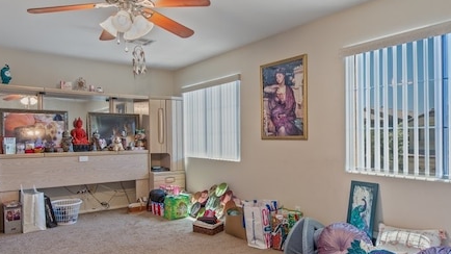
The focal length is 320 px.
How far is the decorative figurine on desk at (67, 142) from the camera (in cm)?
477.3
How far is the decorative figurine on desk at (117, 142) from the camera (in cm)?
523.0
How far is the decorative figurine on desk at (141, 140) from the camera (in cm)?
544.9
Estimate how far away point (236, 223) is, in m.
3.801
